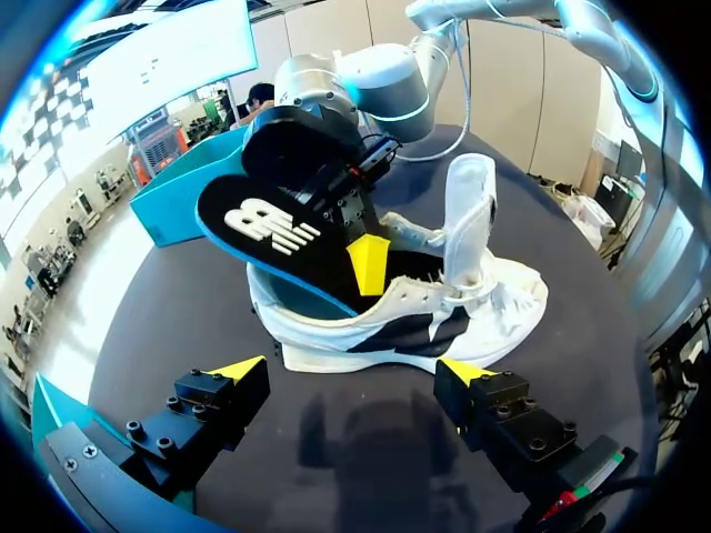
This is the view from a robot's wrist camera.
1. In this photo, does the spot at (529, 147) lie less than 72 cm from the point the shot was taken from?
no
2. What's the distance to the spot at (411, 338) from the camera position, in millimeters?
164 mm
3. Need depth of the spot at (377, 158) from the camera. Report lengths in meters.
0.165 m
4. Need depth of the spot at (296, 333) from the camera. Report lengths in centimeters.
17.0 cm
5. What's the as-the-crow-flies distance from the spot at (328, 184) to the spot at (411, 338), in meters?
0.136 m
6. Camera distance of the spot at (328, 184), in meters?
0.181 m
